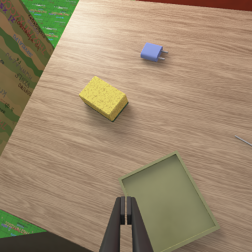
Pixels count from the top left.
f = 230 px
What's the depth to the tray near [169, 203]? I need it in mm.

About 398 mm from the camera.

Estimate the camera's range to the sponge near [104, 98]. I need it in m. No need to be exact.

The sponge near [104, 98] sits about 0.46 m away.

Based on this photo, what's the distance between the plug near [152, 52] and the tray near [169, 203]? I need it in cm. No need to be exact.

Estimated: 31 cm.

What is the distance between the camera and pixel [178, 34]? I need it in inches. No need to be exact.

I'd say 21 in.

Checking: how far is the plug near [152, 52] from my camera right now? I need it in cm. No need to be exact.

Roughly 50 cm.

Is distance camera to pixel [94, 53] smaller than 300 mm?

nope

